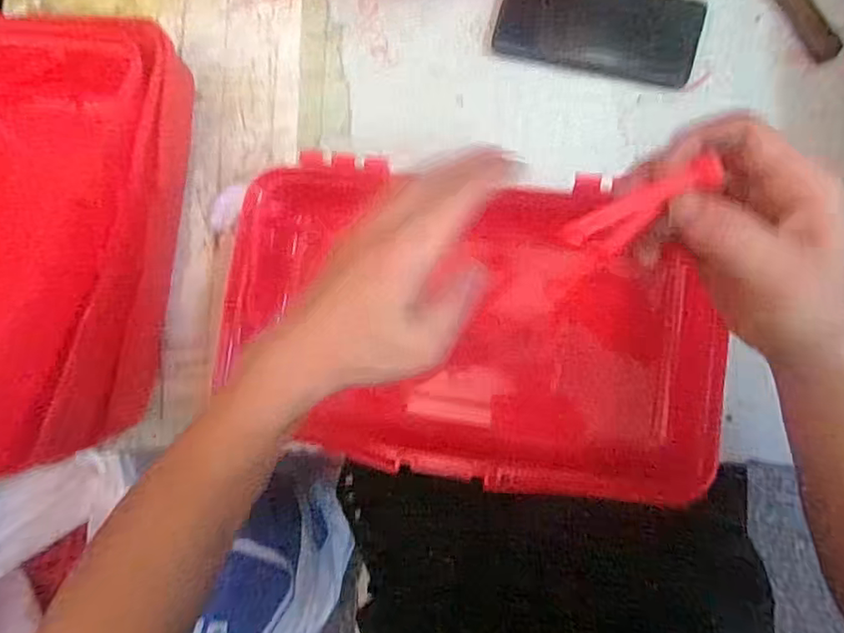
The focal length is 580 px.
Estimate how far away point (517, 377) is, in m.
0.402
